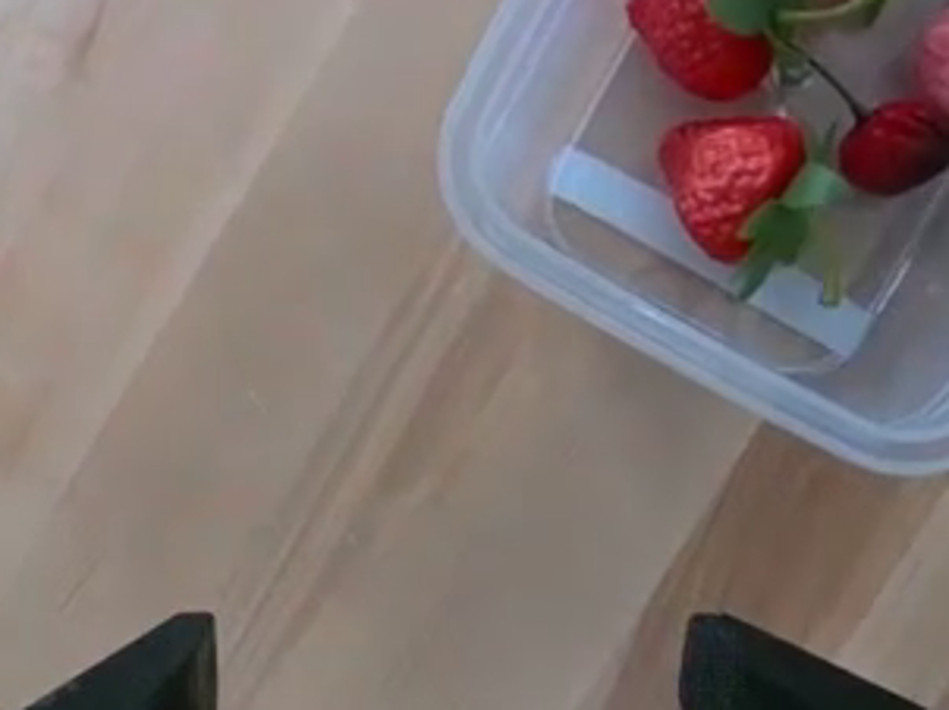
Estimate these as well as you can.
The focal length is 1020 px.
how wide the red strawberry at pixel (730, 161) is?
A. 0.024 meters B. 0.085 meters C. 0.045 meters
A
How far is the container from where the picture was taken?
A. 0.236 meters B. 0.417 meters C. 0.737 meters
A
